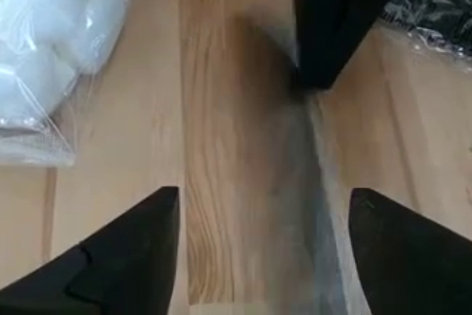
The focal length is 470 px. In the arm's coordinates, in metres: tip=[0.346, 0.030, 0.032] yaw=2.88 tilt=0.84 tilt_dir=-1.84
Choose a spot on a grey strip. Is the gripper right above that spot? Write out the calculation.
Grey strip: pixel (325, 224)
Spot straight below the gripper: (252, 251)
Offset right in the picture ≈ 0.025 m
Offset up in the picture ≈ 0.009 m
Picture right, in the arm's axes = (cos(yaw), sin(yaw)) = (cos(2.88), sin(2.88)) = (-0.966, 0.259)
Picture up, in the arm's axes = (-sin(yaw), cos(yaw)) = (-0.259, -0.966)
Move = offset right × picture right + offset up × picture up = 0.025 × (-0.966, 0.259) + 0.009 × (-0.259, -0.966) = (-0.026, -0.002) m
Goal = tip + move = (0.346, 0.030) + (-0.026, -0.002) = (0.320, 0.028) m
Length of the move = √((-0.026)² + (-0.002)²) = 0.026 m
Lined up (within 0.02 m)? 0.026 ≥ 0.02, so no
